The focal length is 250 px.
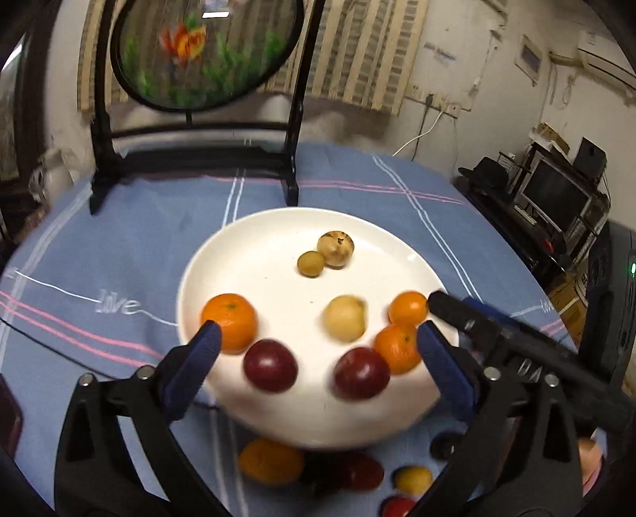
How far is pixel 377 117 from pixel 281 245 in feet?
3.112

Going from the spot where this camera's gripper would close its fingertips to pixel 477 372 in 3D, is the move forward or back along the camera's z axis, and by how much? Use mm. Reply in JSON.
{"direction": "back", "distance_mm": 65}

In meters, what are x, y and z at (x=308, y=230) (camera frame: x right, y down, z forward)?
(-0.011, -0.026, 0.288)

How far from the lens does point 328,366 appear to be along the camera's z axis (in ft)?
0.598

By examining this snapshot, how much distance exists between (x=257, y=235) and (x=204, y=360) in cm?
18.6

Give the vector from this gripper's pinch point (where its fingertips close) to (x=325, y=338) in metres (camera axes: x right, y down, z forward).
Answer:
(0.007, 0.040, 0.071)

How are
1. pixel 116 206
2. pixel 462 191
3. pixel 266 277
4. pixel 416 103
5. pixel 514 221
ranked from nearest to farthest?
pixel 266 277 < pixel 116 206 < pixel 514 221 < pixel 416 103 < pixel 462 191

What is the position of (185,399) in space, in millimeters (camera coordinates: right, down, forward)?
(-49, 54, 68)

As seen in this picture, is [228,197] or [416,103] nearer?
[228,197]

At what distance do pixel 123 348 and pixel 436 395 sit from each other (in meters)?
0.252

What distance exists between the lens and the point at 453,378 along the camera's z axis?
0.234 ft

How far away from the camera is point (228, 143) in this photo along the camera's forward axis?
35.4 cm

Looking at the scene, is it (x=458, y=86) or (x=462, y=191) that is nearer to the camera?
(x=458, y=86)

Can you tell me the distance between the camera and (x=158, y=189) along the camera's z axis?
1.061ft

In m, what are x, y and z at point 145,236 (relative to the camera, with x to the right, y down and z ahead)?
(-0.213, -0.019, 0.246)

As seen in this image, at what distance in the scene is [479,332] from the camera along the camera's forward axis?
11.4 centimetres

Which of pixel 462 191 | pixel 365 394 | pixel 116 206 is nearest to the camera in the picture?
pixel 365 394

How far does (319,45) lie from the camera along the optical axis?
0.643m

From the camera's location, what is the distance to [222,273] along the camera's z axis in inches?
8.70

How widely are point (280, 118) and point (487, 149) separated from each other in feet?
3.824

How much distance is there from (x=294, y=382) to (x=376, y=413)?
0.067 meters

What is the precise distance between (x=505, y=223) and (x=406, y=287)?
3.284ft

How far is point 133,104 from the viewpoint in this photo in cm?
67.7

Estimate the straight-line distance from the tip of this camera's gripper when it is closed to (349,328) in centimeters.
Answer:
6.8

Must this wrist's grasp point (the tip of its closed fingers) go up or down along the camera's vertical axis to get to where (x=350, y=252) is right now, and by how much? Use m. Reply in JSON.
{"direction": "up", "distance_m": 0.034}

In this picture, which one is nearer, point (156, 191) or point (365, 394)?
point (365, 394)

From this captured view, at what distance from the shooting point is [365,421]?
14.2 centimetres
